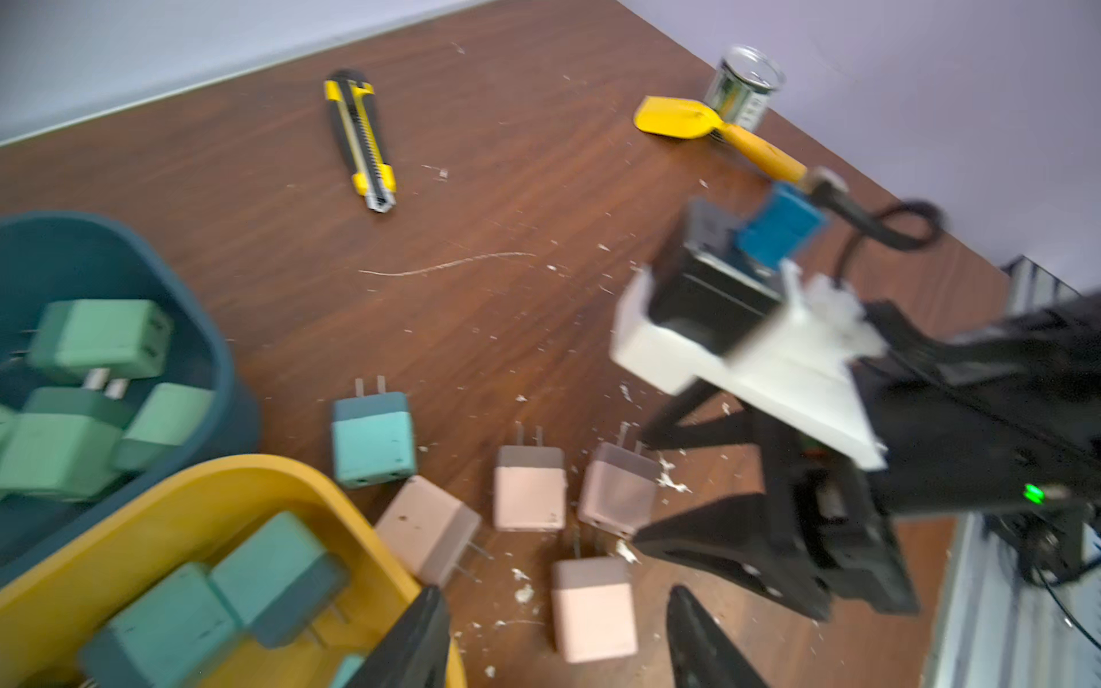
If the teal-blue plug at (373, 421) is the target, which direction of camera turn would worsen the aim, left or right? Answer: right
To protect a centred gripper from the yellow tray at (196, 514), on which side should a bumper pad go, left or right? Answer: left
